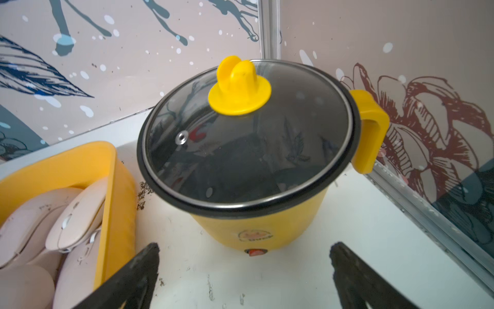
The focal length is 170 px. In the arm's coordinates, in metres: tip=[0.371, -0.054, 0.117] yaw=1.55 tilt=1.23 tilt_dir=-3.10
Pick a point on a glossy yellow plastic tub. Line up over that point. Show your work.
Glossy yellow plastic tub: at (81, 165)
Where the gripper would land: (262, 286)
Error right in the image ≈ -0.245 m
Error up in the image ≈ 0.125 m
Image right, in the arm's axes = (cos(yaw), sin(yaw)) = (cos(1.55), sin(1.55)) = (0.021, 1.000)
Image up, in the arm's axes = (-sin(yaw), cos(yaw)) = (-1.000, 0.021)
Move = error right * image right + error up * image up = -0.245 * (0.021, 1.000) + 0.125 * (-1.000, 0.021) = (-0.130, -0.242) m
Goal = tip + move = (0.371, -0.054) + (-0.130, -0.242) = (0.241, -0.296) m
Length of the move = sqrt((-0.130)^2 + (-0.242)^2) = 0.275 m
Lined up before the move (within 0.02 m)? 0.275 >= 0.02, so no
